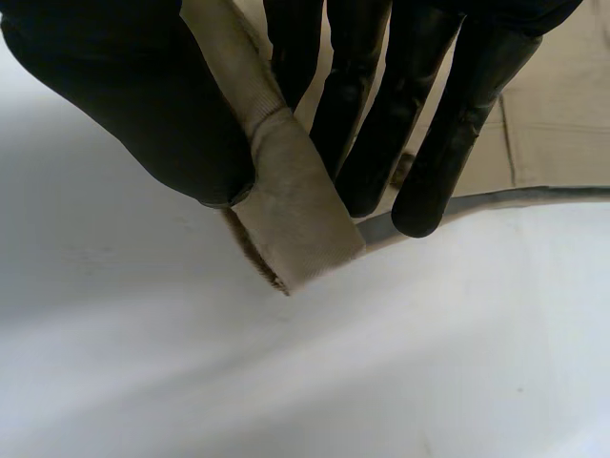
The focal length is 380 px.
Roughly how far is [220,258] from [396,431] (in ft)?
0.414

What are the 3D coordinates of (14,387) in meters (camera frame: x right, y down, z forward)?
(-0.108, 0.061, 0.139)

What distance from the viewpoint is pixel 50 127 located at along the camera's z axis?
0.148 meters

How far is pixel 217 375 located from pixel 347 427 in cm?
7.0

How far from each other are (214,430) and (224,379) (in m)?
0.022

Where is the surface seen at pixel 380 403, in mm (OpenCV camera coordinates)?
(40, 89, 189)

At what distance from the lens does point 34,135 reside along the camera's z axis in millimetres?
146

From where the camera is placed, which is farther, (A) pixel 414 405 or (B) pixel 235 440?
(A) pixel 414 405

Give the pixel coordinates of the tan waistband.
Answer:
(287, 191)

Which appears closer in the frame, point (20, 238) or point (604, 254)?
point (20, 238)

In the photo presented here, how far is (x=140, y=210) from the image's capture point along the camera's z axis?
0.157 m

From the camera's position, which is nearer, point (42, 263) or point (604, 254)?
point (42, 263)

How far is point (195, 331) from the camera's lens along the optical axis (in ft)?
0.525

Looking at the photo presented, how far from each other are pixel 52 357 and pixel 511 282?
0.796 feet

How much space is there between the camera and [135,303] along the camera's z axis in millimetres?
153

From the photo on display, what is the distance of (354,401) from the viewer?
18.3 centimetres

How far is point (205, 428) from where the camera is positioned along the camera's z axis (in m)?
0.159

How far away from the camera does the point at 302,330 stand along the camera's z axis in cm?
17.6
